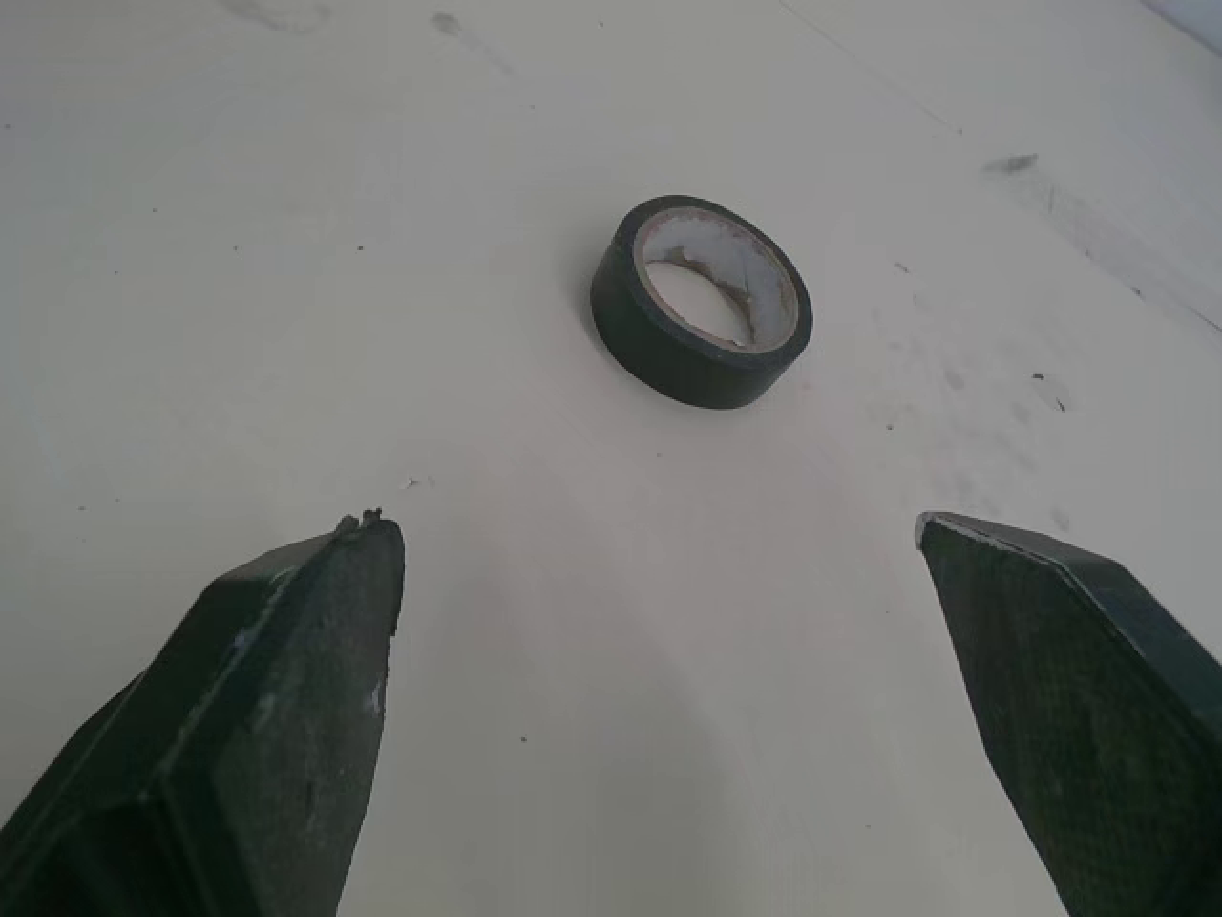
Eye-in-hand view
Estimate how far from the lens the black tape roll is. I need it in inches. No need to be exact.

7 inches

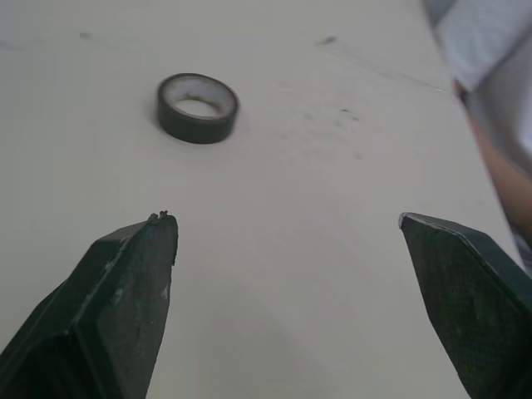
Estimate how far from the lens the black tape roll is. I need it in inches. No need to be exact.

8 inches

